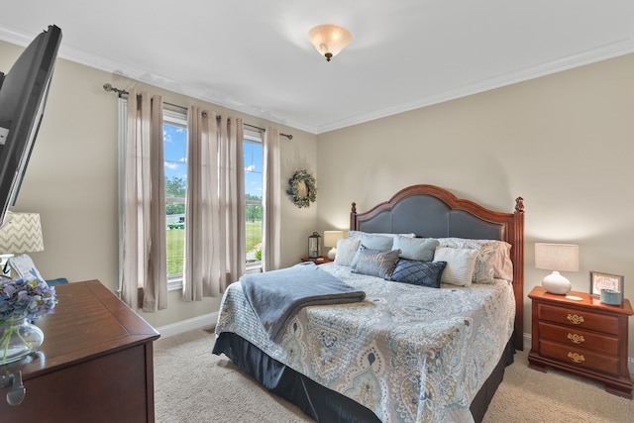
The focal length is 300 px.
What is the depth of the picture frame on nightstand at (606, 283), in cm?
238.3
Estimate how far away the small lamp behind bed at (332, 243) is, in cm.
409.4
